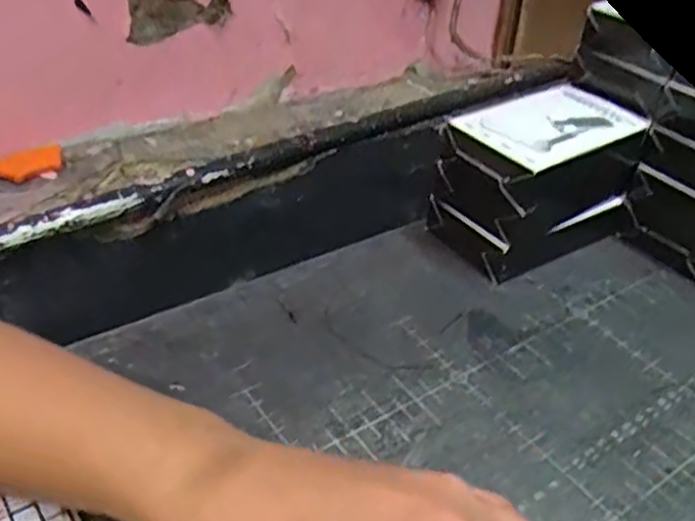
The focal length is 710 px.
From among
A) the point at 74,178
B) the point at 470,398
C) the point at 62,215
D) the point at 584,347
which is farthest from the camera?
the point at 74,178

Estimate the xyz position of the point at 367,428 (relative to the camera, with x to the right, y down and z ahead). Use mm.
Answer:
(10, 81, 344)

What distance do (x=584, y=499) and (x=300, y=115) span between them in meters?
0.648

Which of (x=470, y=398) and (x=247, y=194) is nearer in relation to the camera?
(x=470, y=398)

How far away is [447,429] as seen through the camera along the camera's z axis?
1.140 ft

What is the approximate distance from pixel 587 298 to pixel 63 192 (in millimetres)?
515

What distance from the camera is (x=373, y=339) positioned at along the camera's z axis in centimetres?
39.5

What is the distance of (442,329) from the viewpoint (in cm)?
40.7

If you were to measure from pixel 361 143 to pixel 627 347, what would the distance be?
48.3cm

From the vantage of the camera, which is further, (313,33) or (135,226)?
(313,33)

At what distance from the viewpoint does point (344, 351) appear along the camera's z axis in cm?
38.2

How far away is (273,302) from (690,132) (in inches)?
10.78

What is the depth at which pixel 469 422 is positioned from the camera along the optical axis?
351 mm

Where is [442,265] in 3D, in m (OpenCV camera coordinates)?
(0.060, 0.003, 0.456)

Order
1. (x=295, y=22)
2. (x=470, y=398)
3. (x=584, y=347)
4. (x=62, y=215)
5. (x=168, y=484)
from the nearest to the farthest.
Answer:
(x=168, y=484)
(x=470, y=398)
(x=584, y=347)
(x=62, y=215)
(x=295, y=22)

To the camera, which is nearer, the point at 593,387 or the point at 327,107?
the point at 593,387

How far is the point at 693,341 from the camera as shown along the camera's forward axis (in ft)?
1.365

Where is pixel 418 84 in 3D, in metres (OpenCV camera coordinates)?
(0.097, -0.240, 0.973)

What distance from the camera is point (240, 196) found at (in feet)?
2.535

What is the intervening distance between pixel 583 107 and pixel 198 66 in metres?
0.480

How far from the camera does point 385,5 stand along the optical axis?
88.5 cm

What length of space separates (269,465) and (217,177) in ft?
1.732

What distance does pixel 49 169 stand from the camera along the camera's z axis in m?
0.728
